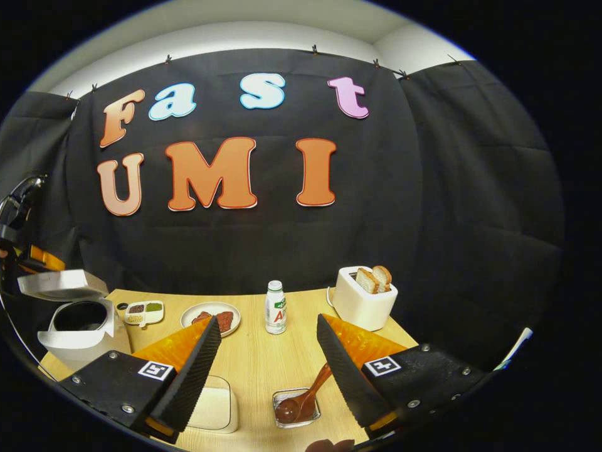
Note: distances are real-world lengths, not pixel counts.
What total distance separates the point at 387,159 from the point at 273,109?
0.57 m

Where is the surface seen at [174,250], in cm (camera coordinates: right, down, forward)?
(-53.5, 12.2, 73.4)

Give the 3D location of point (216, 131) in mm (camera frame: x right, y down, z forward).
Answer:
(-318, -432, 667)

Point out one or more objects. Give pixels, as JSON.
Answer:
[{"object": "small clear chopstick holder", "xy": [296, 407]}, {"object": "white rice cooker", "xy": [81, 327]}]

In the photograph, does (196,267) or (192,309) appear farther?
(196,267)

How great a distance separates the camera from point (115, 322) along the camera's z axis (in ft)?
0.93

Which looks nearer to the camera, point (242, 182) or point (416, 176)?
point (242, 182)

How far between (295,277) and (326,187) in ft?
1.52

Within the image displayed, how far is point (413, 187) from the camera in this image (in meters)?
0.91

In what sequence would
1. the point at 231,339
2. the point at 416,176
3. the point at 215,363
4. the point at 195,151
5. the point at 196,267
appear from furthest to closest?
the point at 416,176, the point at 196,267, the point at 195,151, the point at 231,339, the point at 215,363

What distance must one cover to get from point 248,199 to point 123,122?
774 millimetres

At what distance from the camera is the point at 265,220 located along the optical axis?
0.80 m

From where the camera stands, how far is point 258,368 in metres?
0.37

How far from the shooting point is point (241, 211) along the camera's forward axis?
0.77 m

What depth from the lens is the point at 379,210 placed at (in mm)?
900

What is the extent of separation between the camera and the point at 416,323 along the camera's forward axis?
851 mm

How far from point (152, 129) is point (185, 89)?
0.857 ft

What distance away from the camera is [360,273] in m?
0.58
